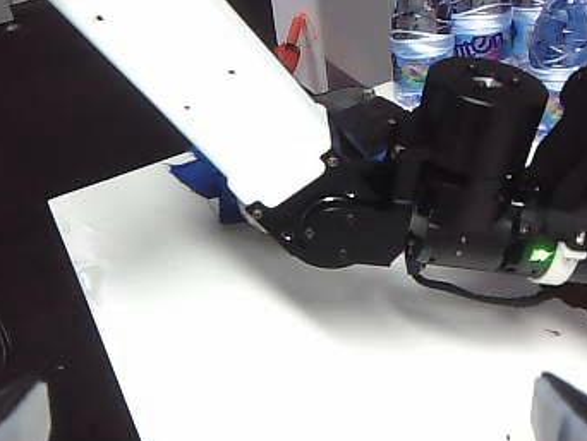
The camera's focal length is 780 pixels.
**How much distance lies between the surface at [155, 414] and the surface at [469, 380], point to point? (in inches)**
8.6

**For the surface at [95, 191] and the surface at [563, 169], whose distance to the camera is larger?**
surface at [95, 191]

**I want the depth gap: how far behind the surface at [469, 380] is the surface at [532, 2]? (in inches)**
12.0

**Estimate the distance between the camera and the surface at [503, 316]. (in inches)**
22.9

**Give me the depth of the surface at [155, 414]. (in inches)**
21.7

